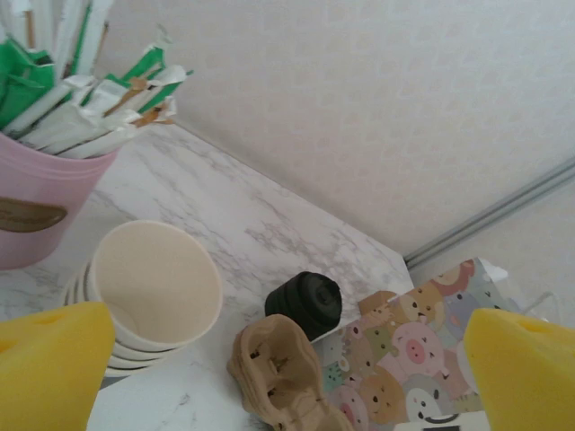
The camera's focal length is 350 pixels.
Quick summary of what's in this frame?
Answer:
A marble-patterned counter holds a pink bucket of paper-wrapped sticks, stacked white cups, a black round item, a brown molded-pulp carrier and an animal-print bag, with yellow gripper fingers at the edges.
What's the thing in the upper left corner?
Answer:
pink bucket of wrapped sticks
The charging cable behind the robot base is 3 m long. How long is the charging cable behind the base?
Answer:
The charging cable is 3 m long.
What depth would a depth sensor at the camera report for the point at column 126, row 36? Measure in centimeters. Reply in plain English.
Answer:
It's 51.6 centimetres away.
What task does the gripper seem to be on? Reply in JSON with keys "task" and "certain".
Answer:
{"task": "handling drink supplies on a counter", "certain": false}
